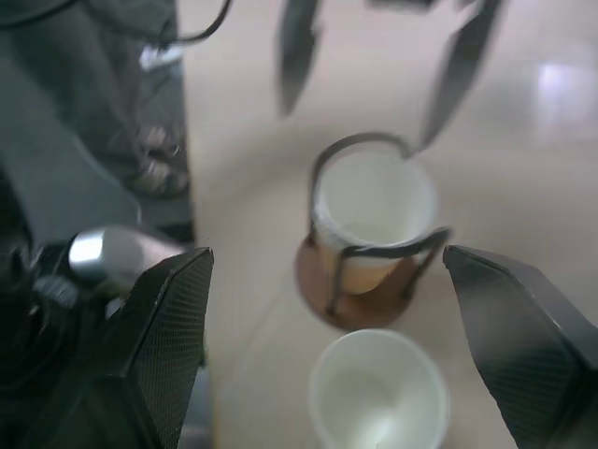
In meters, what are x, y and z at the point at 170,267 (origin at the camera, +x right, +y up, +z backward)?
(-0.027, -0.009, -0.079)

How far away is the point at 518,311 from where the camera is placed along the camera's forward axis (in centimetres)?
6.9

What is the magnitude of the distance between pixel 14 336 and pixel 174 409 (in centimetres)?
32.9

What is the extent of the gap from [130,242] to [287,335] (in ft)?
0.86

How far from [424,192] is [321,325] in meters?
0.14

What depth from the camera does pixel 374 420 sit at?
0.846ft

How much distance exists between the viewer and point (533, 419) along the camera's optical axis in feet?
0.22

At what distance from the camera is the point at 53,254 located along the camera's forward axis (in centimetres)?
43.1

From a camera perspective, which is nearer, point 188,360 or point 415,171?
point 188,360

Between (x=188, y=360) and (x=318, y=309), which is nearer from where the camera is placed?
(x=188, y=360)

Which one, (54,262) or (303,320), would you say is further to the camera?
(54,262)

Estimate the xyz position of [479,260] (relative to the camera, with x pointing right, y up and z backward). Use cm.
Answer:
(4.3, -0.8, -8.5)

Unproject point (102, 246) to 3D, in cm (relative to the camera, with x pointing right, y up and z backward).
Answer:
(-22.4, -2.5, -42.7)

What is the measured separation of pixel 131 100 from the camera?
3.257 ft

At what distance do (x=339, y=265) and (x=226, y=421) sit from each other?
144mm

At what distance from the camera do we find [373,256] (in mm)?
204

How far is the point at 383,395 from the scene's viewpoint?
26.5cm

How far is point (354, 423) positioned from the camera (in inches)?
10.16

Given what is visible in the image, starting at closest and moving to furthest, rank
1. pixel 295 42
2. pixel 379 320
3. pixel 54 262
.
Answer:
pixel 295 42
pixel 379 320
pixel 54 262

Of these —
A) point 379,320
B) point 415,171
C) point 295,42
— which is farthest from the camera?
point 379,320

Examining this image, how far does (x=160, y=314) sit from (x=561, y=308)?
0.233 ft

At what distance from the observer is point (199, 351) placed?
0.09m

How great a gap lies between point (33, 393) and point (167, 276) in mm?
352
